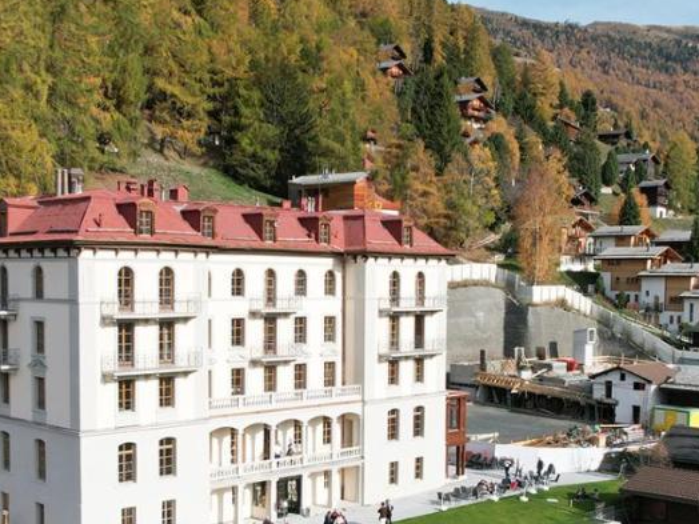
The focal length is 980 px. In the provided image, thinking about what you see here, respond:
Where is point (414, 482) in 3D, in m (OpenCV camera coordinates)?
(2.82, 9.60, 41.95)

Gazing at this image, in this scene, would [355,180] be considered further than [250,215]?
Yes

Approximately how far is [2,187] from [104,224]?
686 inches

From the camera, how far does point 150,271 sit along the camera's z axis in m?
33.1

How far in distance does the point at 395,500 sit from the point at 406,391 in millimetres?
4715

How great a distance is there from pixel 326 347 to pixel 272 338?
286 centimetres

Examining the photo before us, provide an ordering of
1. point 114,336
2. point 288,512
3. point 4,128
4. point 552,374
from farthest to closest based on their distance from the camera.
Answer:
point 552,374, point 4,128, point 288,512, point 114,336

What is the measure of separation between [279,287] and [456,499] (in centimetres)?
1162

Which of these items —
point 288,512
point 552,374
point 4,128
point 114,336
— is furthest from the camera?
point 552,374

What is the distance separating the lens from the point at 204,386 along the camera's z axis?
34548 mm

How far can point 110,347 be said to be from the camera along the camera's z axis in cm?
3196

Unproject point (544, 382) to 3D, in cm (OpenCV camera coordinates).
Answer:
(1251, 776, 6246)

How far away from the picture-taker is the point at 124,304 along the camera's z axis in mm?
32529

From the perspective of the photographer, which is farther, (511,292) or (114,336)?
(511,292)

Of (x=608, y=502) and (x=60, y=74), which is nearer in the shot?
(x=608, y=502)

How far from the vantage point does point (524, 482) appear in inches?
1682

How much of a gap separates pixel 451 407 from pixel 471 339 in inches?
938

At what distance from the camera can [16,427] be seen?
3371 cm

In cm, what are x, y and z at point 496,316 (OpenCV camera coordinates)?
(1054, 402, 7028)

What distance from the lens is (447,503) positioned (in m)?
39.7

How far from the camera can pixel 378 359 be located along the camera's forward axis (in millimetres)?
40652

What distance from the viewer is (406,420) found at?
41866 mm

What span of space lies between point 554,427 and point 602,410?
3.72 metres
